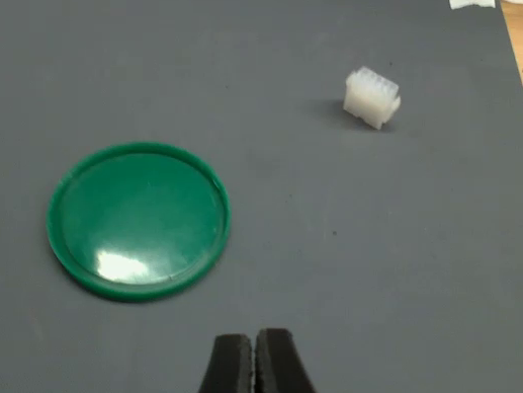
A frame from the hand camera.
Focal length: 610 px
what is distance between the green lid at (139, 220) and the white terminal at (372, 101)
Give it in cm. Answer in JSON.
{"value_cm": 14.0}

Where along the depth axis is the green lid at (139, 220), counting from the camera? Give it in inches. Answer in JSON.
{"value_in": 11.7}

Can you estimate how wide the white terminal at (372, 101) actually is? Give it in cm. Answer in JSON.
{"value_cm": 3.1}

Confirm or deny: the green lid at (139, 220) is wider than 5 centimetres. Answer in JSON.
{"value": true}

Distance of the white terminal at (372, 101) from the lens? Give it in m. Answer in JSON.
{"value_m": 0.331}

